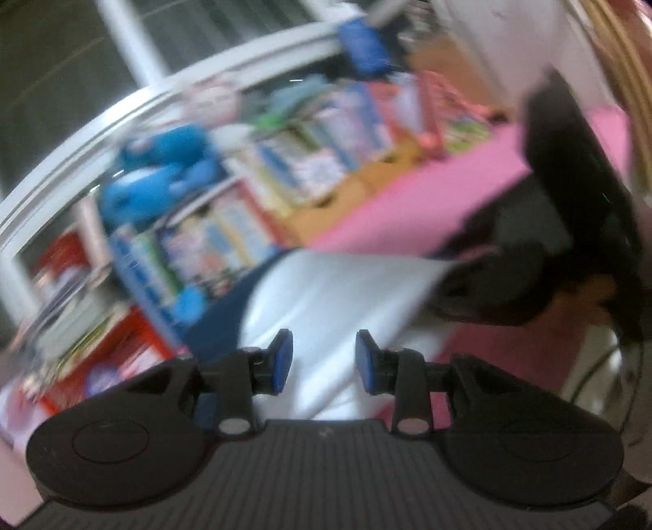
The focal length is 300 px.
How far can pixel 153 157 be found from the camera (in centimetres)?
57.7

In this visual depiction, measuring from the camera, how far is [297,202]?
75.6 cm

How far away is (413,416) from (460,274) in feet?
0.42

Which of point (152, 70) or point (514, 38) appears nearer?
point (514, 38)

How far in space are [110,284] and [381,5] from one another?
1.14m

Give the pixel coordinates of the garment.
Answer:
[346,302]

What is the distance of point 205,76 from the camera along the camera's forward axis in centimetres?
71.1

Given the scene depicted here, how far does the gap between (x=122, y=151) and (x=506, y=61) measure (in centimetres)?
98.8

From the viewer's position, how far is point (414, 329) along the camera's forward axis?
187mm

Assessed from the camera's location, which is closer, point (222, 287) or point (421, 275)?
point (421, 275)

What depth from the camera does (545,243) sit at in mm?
124

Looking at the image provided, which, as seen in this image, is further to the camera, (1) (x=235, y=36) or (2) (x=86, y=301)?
(1) (x=235, y=36)

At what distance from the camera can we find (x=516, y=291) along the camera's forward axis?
120mm

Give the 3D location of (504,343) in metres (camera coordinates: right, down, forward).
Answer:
(0.123, 0.055, 0.176)

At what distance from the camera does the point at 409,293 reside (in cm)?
19.6

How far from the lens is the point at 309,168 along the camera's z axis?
2.317 feet

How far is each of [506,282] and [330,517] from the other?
0.13 m

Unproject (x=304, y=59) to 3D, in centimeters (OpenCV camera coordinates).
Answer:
(-6.7, -68.7, 85.8)
